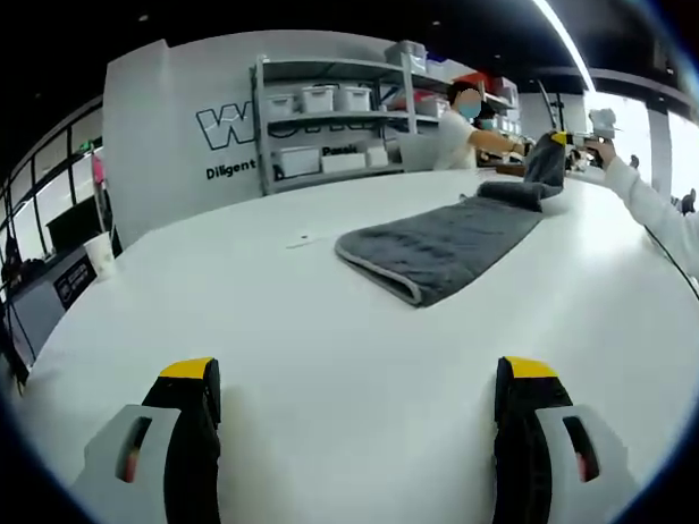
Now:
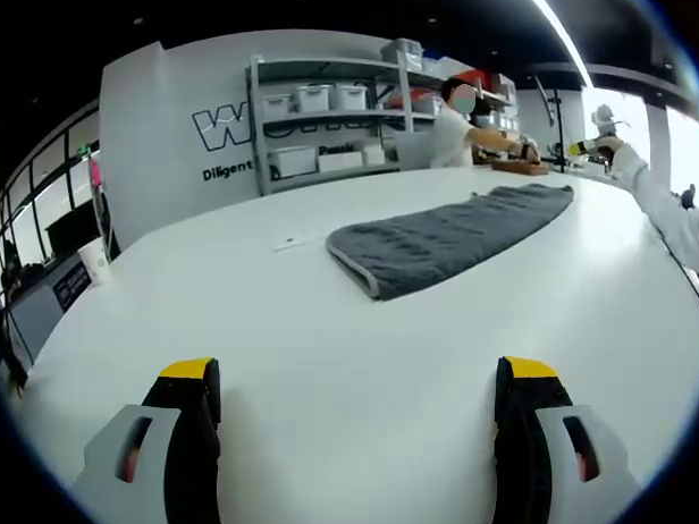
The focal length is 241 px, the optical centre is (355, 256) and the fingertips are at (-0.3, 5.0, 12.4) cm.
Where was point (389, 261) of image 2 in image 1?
[419, 265]
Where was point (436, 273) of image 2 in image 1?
[467, 275]
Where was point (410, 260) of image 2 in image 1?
[438, 263]
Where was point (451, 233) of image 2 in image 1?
[462, 234]
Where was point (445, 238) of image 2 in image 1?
[459, 240]
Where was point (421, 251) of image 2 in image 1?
[444, 253]
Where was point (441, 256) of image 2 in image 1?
[466, 258]
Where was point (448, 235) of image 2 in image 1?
[461, 236]
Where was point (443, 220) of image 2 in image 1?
[449, 222]
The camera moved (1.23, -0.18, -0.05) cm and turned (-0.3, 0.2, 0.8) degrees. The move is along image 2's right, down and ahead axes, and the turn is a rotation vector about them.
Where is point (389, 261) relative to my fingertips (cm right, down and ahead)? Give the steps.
Match in image 1: (419, 265)
Lens distortion: too large to triangulate
Depth: about 22.4 cm
Right of the camera = (x - centre x) * depth / focal length = (389 - 355) * 22.4 / 241 = 3.2 cm
Down from the camera = (y - centre y) * depth / focal length = (261 - 256) * 22.4 / 241 = 0.5 cm
Offset = (right, down, depth) - fingertips = (3.2, 0.5, 22.4) - (-0.3, 5.0, 12.4) = (3.5, -4.5, 10.0) cm
Is that point where the fingertips would close? no
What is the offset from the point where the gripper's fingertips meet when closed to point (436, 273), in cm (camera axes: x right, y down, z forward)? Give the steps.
Match in image 1: (467, 275)
Lens distortion: too large to triangulate
Depth: about 19.9 cm
Right of the camera: about 7.0 cm
Down from the camera: about 1.5 cm
Offset = (right, down, depth) - fingertips = (7.0, 1.5, 19.9) - (-0.3, 5.0, 12.4) = (7.3, -3.5, 7.5) cm
Is that point where the fingertips would close? no
